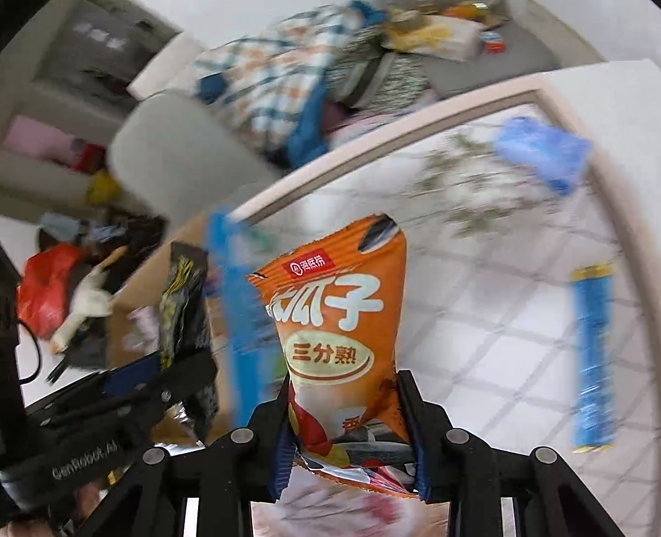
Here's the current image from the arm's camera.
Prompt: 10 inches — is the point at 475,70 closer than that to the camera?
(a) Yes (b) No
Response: b

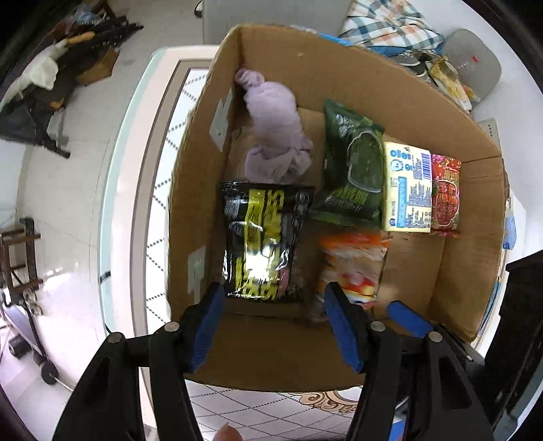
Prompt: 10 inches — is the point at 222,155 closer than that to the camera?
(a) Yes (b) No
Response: a

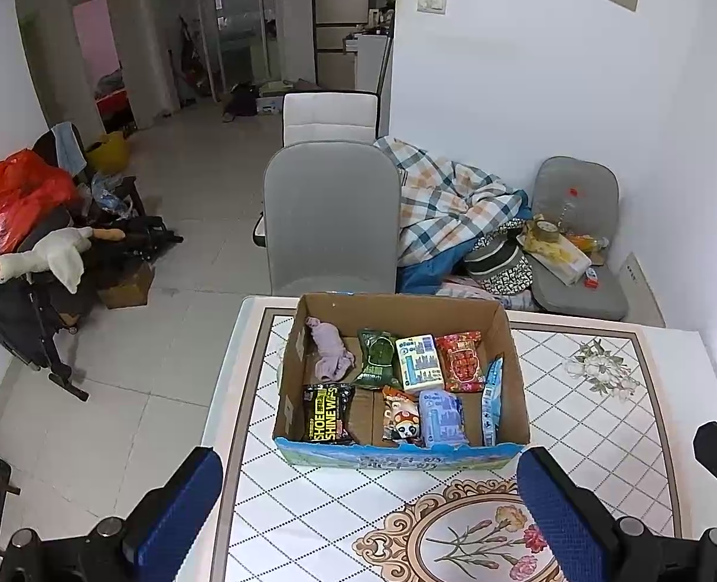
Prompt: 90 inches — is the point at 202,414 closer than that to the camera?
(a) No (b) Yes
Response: b

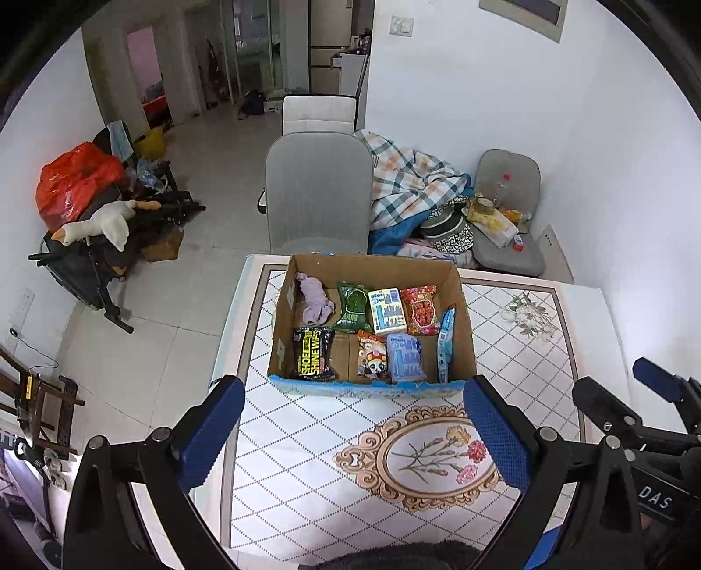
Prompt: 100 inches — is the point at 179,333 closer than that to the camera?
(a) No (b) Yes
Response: b

